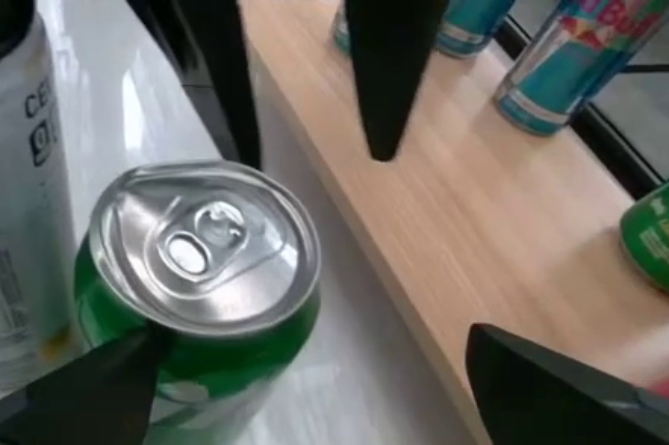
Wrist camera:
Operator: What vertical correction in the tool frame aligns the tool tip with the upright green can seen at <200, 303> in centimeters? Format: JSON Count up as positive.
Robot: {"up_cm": 1.2}
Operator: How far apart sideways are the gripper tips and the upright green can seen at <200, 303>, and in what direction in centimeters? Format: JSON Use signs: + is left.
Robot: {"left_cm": 2.5}
